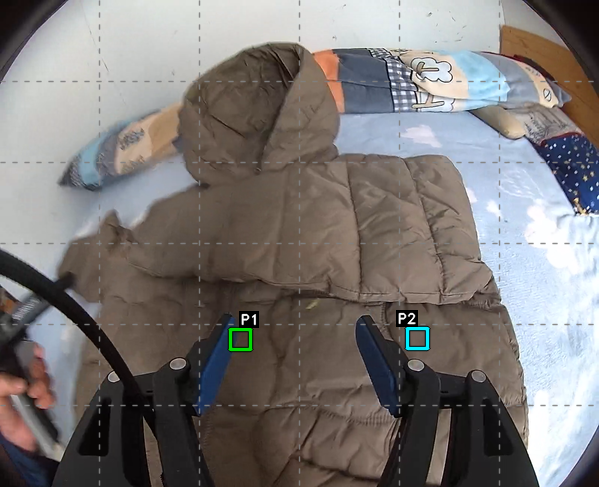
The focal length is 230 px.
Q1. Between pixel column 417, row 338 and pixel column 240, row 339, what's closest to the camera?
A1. pixel column 417, row 338

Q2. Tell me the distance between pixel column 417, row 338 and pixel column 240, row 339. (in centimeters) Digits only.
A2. 14.1

